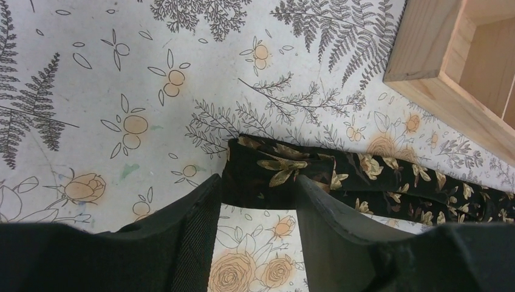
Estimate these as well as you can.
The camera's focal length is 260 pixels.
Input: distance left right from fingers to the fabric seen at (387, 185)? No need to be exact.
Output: 12 cm right
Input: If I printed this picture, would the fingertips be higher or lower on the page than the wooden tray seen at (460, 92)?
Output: lower
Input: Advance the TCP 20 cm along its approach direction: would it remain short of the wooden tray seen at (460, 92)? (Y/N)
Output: N
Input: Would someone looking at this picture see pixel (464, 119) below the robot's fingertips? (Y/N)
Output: N
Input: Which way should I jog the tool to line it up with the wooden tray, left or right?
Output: right
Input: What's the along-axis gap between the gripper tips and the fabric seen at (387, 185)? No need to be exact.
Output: 5 cm
